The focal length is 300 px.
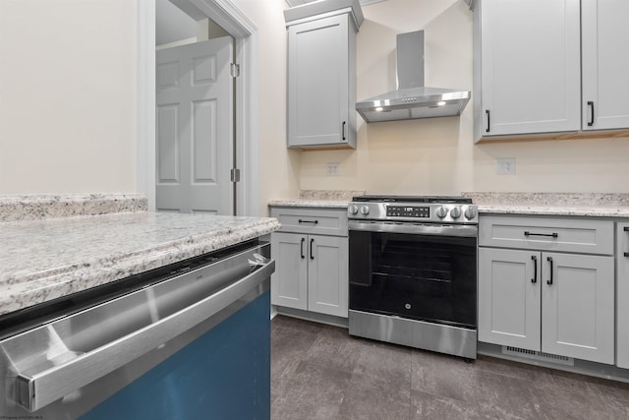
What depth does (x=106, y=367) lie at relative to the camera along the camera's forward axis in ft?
1.31

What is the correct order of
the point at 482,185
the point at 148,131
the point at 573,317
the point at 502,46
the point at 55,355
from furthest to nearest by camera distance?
the point at 482,185
the point at 502,46
the point at 573,317
the point at 148,131
the point at 55,355

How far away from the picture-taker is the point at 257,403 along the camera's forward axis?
792 millimetres

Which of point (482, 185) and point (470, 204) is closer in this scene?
point (470, 204)

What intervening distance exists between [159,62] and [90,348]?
2586 mm

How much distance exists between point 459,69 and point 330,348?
7.83 ft

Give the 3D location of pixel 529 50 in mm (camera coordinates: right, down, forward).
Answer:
(1435, -1064, 1983)

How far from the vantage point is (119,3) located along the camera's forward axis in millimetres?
1211

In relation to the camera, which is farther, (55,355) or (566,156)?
(566,156)

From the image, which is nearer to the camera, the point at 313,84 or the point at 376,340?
the point at 376,340

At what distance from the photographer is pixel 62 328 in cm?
38

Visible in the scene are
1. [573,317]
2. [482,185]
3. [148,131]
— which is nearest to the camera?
[148,131]

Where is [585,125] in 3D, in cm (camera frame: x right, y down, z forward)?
(173, -54, 190)

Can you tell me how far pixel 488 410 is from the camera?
1.40m

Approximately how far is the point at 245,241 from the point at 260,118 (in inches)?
67.1

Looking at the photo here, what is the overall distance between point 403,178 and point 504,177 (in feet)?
2.53

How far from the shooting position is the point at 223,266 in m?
0.68

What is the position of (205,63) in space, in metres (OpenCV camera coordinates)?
(-0.82, -1.11, 2.25)

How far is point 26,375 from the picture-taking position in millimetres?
328

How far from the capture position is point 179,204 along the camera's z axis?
2328mm

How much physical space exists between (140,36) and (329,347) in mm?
1996

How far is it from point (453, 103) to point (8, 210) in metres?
2.41

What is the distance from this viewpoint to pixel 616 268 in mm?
1587
